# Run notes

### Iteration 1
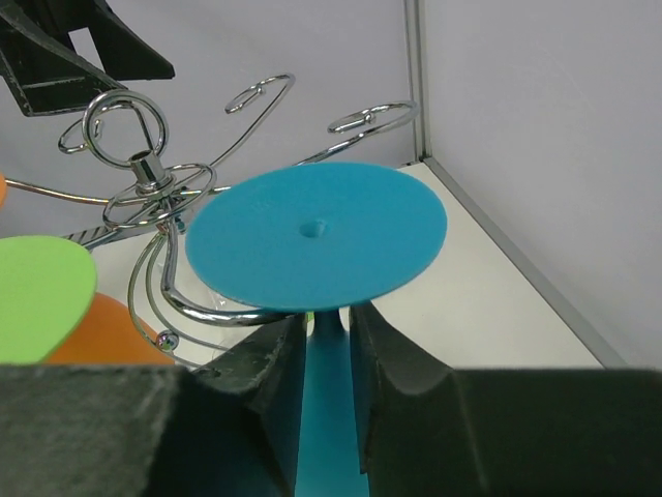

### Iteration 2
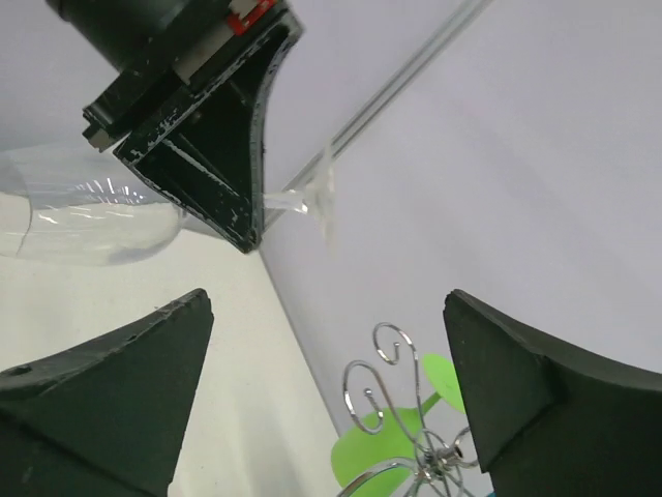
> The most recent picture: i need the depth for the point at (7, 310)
18.7 inches.
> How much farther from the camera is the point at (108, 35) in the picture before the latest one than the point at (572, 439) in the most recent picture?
12.9 inches.
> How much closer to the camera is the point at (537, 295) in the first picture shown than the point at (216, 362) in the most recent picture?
5.7 inches.
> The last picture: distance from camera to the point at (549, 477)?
3.2 inches.
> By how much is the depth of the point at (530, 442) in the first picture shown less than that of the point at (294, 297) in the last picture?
35.2 inches.
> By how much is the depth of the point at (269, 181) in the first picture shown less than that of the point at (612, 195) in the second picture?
18.0 inches.
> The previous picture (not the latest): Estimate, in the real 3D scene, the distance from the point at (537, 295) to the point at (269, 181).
18.7 inches.
